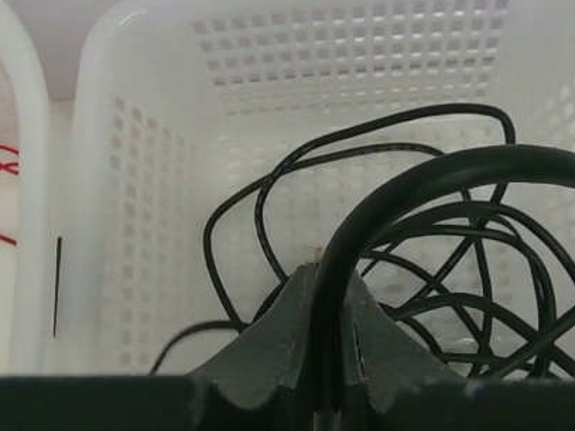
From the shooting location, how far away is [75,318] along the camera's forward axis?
0.234m

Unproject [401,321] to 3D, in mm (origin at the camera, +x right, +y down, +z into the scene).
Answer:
(65, 60, 310)

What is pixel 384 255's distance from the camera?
321mm

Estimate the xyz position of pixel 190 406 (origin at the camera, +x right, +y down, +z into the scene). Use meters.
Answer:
(-0.006, 0.012, 0.035)

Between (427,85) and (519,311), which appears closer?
(519,311)

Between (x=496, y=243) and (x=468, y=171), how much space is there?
0.776ft

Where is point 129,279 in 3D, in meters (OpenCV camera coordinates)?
(-0.076, 0.031, 0.276)

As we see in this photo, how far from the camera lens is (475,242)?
1.023 feet

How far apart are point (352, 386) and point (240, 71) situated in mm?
271

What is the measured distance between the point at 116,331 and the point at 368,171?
0.172 m

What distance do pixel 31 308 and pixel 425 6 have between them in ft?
0.732

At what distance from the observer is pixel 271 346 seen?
90 mm

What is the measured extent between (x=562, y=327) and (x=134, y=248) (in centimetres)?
20.3

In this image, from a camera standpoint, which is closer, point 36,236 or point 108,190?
point 36,236

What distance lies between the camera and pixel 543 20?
0.269m

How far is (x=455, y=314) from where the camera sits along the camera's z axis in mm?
309

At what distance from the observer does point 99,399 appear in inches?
1.34

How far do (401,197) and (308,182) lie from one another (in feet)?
0.827

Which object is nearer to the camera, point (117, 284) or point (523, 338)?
point (117, 284)

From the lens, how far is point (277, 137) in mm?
357

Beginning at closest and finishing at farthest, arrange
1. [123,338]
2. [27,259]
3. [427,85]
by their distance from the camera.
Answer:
[27,259]
[123,338]
[427,85]

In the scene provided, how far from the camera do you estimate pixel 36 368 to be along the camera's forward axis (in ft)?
0.680

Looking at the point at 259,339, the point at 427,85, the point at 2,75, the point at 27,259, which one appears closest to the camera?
the point at 259,339
